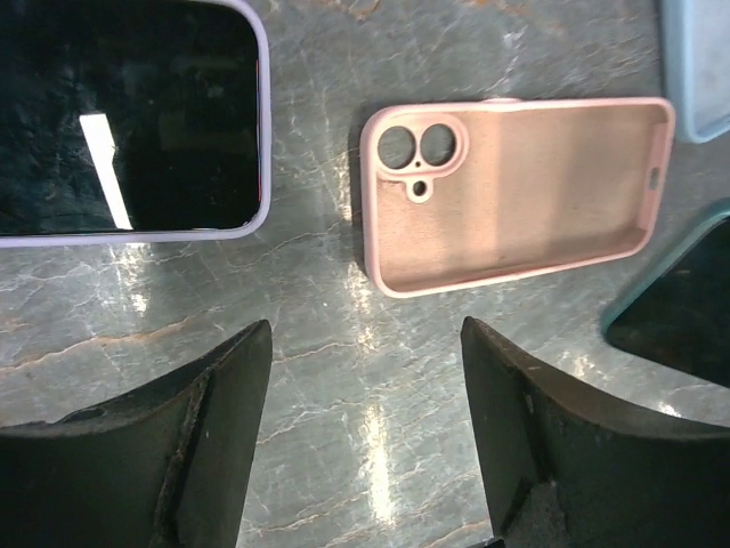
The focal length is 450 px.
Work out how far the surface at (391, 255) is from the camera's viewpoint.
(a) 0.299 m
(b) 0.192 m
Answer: b
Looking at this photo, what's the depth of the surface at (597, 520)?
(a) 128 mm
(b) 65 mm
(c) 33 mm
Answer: b
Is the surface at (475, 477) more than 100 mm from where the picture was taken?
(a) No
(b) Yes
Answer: b
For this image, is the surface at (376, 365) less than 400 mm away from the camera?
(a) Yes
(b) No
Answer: a
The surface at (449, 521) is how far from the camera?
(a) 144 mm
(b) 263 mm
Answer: b
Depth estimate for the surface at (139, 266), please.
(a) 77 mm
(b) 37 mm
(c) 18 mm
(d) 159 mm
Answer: d
